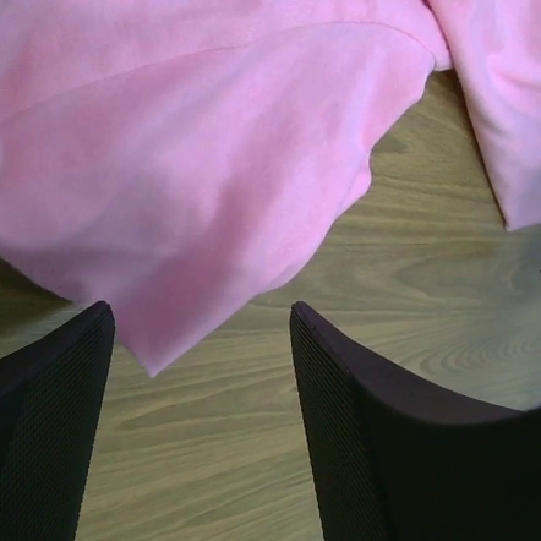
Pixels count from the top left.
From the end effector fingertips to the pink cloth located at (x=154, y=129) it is six centimetres.
